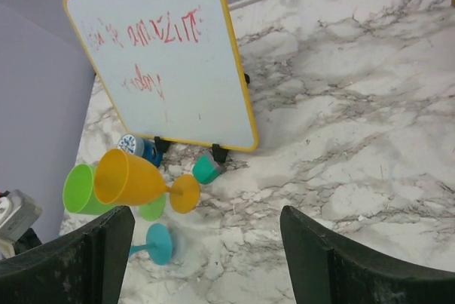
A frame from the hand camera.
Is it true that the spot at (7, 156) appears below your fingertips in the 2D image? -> no
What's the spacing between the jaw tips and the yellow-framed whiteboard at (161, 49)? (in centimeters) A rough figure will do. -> 37
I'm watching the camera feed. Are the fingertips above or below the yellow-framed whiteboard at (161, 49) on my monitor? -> below
